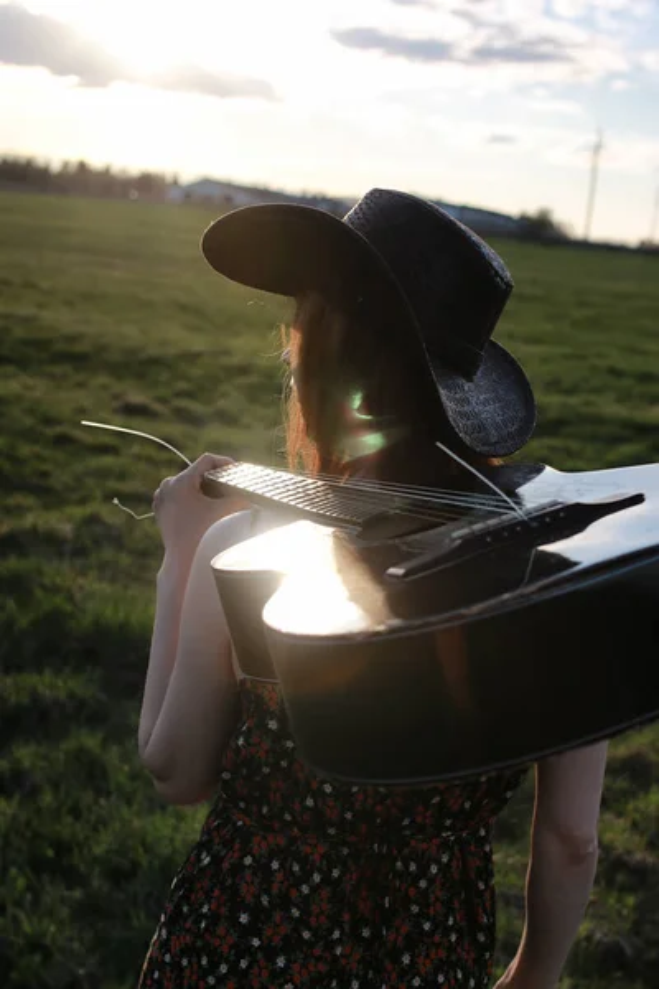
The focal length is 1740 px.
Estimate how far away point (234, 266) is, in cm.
175.0
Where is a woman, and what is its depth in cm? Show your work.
Location: (231, 731)
Endpoints: (336, 988), (376, 190)
Span in the image = sqrt((376 - 336)^2 + (988 - 190)^2) = 799 px
Physical span: about 79.8 cm
Distance = focal length * physical span / span in the image = 1740 * 79.8 / 799 = 173.8 cm
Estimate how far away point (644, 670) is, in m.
1.443
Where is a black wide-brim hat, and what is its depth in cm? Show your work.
Location: (402, 295)
Endpoints: (244, 206), (534, 401)
Span in the image = sqrt((534 - 244)^2 + (401 - 206)^2) = 349 px
Physical span: about 36.0 cm
Distance = focal length * physical span / span in the image = 1740 * 36.0 / 349 = 179.5 cm
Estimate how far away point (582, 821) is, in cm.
173.1
